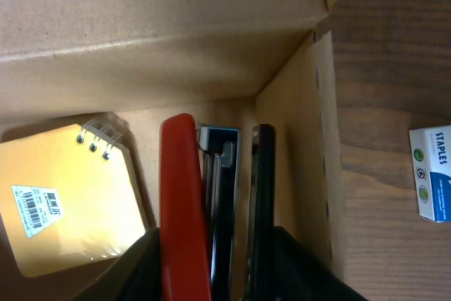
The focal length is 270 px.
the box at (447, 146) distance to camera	14.5 centimeters.
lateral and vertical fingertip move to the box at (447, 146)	Right by 12.6 centimeters, up by 1.2 centimeters.
